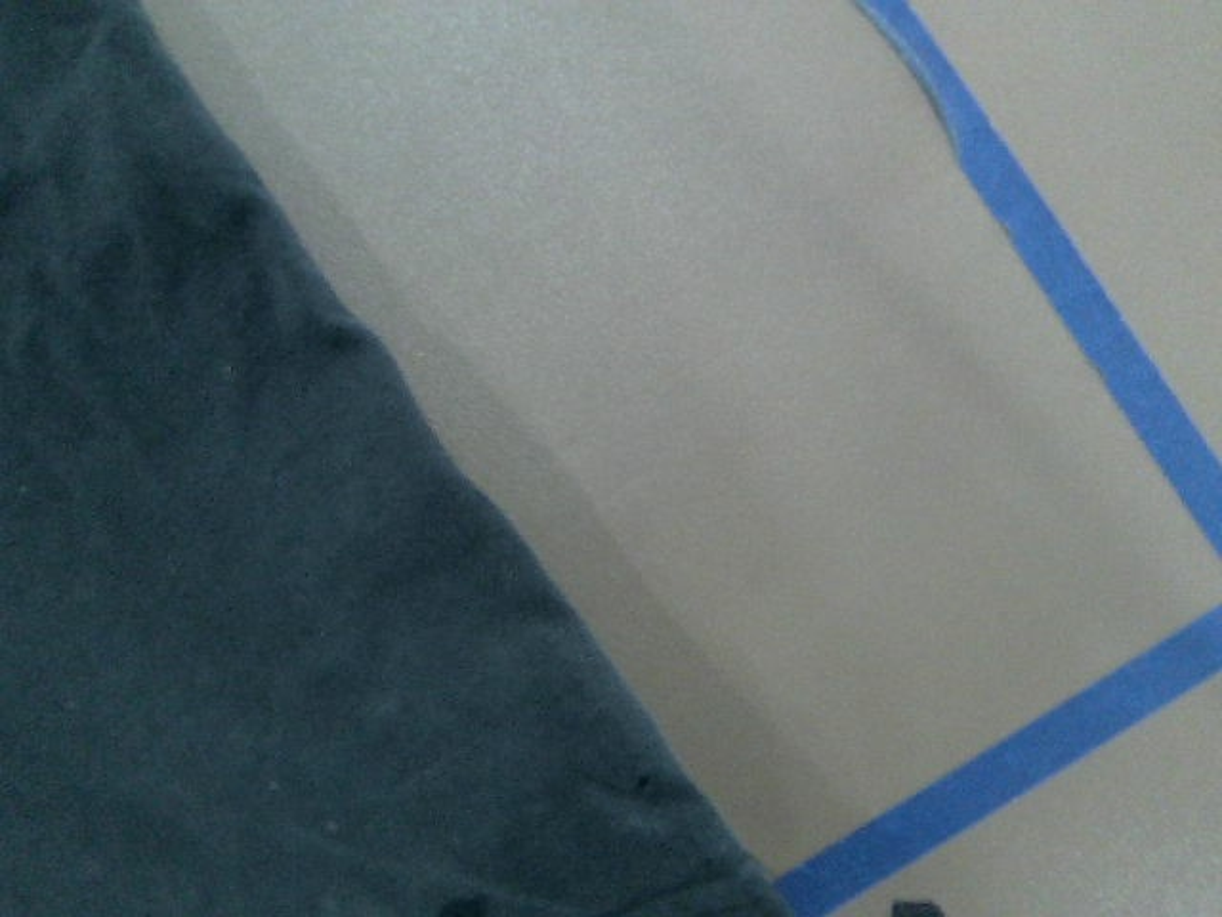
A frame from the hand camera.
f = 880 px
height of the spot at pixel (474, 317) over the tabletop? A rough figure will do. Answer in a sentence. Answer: The spot at pixel (474, 317) is 0.00 m above the tabletop.
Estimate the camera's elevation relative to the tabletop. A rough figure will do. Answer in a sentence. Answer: The camera is 0.17 m above the tabletop.
